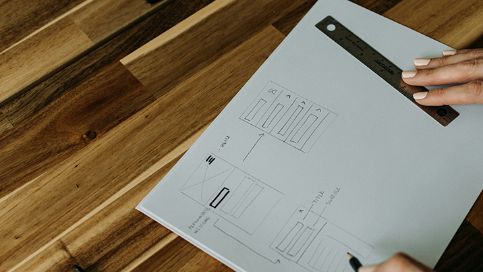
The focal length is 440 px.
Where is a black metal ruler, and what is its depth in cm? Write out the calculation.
Position in the image: (382, 67)
Edge pixels: (322, 20), (450, 121)
Size in the image = sqrt((450 - 322)^2 + (121 - 20)^2) = 163 px
Physical size: about 15.3 cm
Distance = focal length * physical size / size in the image = 440 * 15.3 / 163 = 41.3 cm
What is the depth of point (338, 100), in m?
0.39
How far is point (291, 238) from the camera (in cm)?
34.2
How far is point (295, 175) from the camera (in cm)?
36.1
